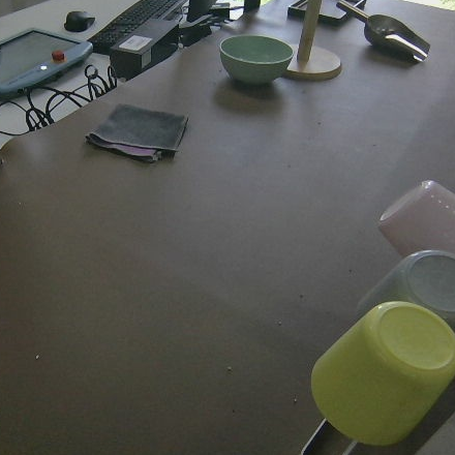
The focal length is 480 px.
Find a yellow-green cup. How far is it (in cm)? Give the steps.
Position in the image: (378, 378)
Edges: (334, 426), (441, 318)
Size in pixels = sqrt((441 - 334)^2 + (426 - 318)^2) = 152 px
Physical size: about 9.4 cm
Depth = focal length * physical size / size in pixels = 480 * 9.4 / 152 = 29.7 cm
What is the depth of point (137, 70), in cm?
108.8
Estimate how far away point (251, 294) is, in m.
0.514
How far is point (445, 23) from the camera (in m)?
1.158
